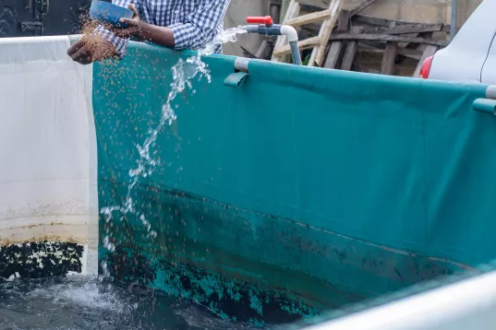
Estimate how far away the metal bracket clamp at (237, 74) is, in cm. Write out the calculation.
Endpoints: (246, 57), (231, 86)
Real span ≈ 13.1 cm
Apparent span = √((246 - 231)² + (86 - 57)²) = 33 px
Focal length ≈ 940 px
Depth = focal length · real span / apparent span = 940 · 13.1 / 33 = 373.2 cm
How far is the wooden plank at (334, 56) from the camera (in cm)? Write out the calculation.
Endpoints: (338, 40), (329, 68)
Real span ≈ 33.2 cm
Apparent span = √((338 - 329)² + (68 - 40)²) = 29 px
Depth = focal length · real span / apparent span = 940 · 33.2 / 29 = 1076.1 cm
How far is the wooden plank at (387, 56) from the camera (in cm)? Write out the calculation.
Endpoints: (392, 42), (385, 74)
Real span ≈ 36.0 cm
Apparent span = √((392 - 385)² + (74 - 42)²) = 33 px
Depth = focal length · real span / apparent span = 940 · 36.0 / 33 = 1025.5 cm
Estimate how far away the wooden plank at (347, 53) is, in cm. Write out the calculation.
Endpoints: (353, 40), (345, 70)
Real span ≈ 34.8 cm
Apparent span = √((353 - 345)² + (70 - 40)²) = 31 px
Depth = focal length · real span / apparent span = 940 · 34.8 / 31 = 1055.2 cm
